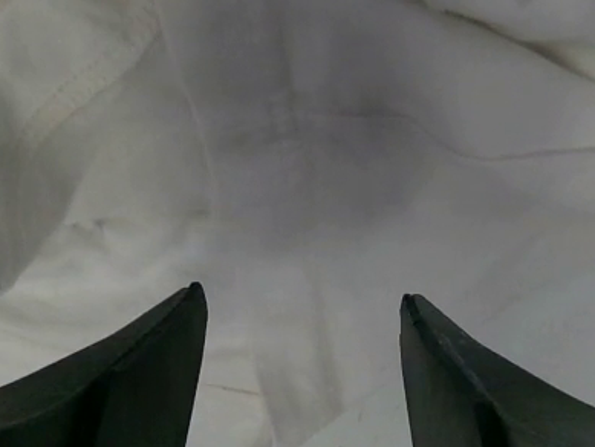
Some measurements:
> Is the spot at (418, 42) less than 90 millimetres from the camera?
No.
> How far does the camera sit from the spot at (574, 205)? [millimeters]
182
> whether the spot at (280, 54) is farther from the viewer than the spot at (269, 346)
No.
